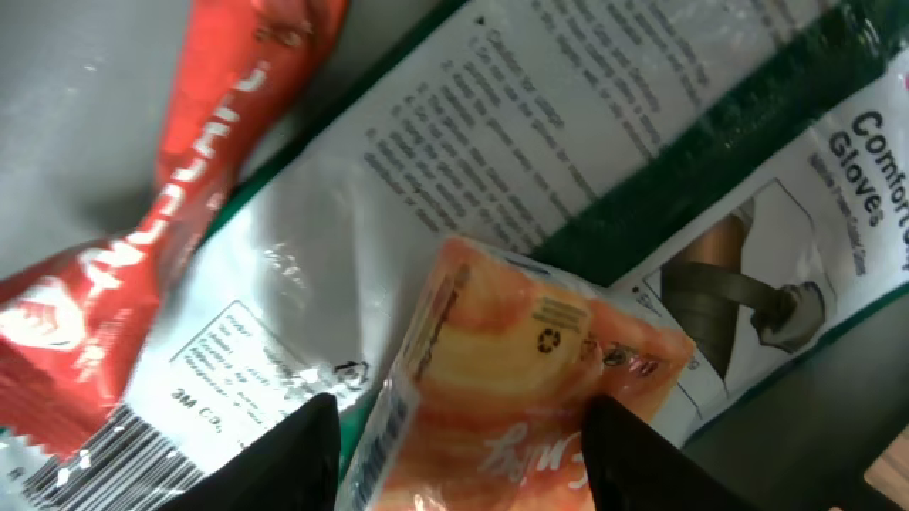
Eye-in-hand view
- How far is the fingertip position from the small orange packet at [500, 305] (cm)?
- 3.2 centimetres from the fingertips.
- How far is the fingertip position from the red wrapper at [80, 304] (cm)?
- 7.4 centimetres from the fingertips.
